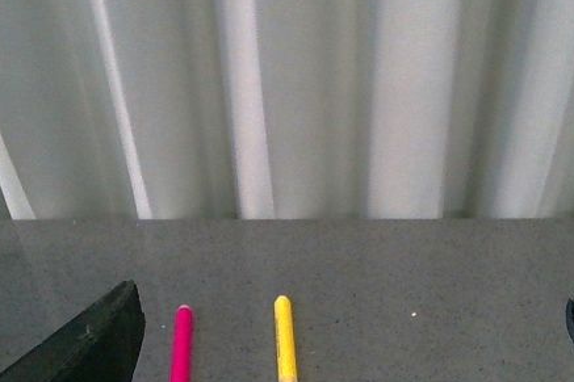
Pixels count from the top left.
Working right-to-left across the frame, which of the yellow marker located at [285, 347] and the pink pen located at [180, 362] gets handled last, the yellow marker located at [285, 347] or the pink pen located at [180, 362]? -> The pink pen
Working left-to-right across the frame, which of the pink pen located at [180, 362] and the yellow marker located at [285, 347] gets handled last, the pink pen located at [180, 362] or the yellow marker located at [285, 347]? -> The yellow marker
